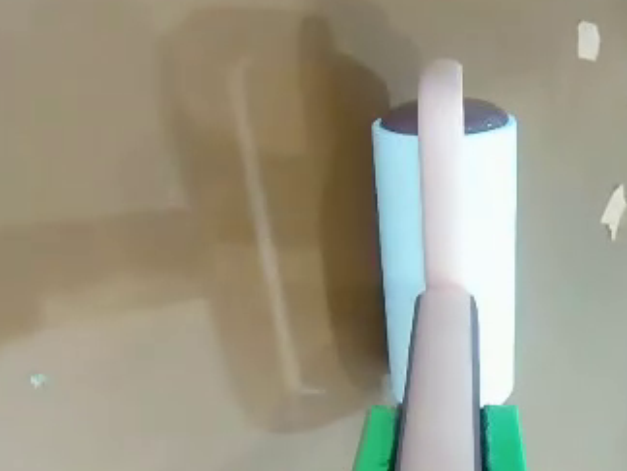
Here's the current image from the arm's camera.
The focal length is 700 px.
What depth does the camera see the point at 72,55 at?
It's roughly 7 inches from the lens.
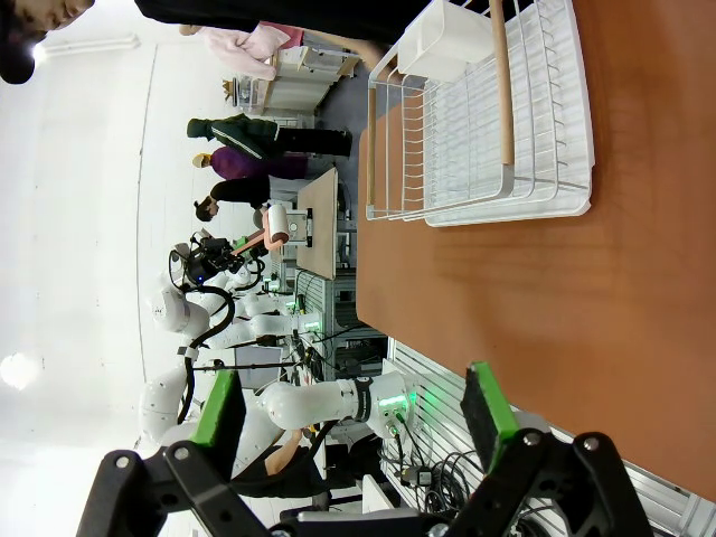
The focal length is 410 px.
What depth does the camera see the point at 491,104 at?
It's roughly 24 inches from the lens.
